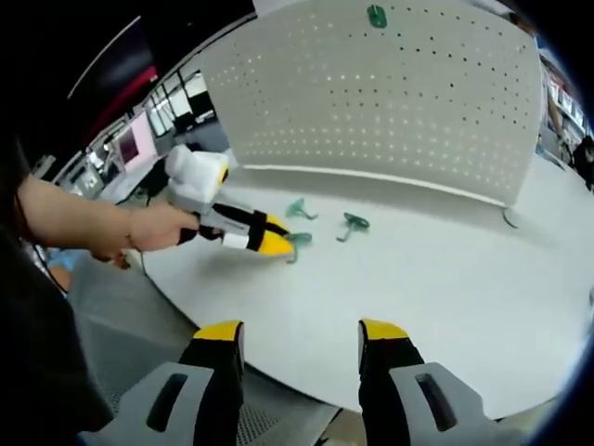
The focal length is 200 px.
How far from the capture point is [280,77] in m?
0.292

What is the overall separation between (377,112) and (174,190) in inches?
12.95

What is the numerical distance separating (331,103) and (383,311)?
0.338m

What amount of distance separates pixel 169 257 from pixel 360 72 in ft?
1.646

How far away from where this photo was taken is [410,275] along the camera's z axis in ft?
0.715

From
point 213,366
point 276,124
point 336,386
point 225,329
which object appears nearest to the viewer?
point 213,366

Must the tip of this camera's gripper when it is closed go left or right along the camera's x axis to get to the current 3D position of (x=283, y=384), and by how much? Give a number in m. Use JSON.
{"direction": "left", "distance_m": 0.030}

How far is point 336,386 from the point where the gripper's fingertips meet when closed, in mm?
109

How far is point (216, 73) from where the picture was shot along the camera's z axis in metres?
0.324

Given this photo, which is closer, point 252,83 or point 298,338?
point 298,338

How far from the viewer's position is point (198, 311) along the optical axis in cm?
24.7

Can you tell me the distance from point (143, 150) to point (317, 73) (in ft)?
2.639

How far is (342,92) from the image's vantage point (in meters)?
0.273

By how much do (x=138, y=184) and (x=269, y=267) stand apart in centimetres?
66.5

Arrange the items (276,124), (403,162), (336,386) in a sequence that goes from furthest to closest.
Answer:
(276,124)
(403,162)
(336,386)

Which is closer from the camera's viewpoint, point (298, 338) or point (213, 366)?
point (213, 366)

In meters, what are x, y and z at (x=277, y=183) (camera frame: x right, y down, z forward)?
(-0.051, -0.105, 0.433)

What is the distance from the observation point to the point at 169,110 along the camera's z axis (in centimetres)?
362.1

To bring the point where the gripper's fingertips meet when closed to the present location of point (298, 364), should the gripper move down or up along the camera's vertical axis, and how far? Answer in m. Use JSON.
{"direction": "down", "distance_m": 0.090}

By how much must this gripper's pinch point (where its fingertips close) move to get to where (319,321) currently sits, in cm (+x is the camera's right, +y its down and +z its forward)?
(1.1, 4.9, 8.1)

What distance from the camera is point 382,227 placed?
0.927 ft

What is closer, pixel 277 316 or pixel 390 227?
pixel 277 316

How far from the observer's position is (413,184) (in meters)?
0.334

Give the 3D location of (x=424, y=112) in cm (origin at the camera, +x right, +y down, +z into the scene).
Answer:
(20.0, -18.9, 22.8)

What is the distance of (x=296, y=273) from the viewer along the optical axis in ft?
0.860

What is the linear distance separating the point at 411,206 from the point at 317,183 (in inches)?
7.58

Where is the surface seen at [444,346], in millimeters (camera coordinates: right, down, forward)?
(158, 128, 144)
